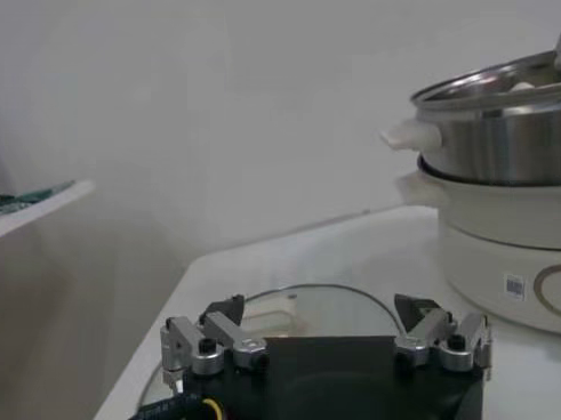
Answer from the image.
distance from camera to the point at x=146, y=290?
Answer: 0.811m.
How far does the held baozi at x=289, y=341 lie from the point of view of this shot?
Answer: No held baozi visible.
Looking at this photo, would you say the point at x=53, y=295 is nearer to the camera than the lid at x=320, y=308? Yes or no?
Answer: No.
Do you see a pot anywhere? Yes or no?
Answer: Yes.
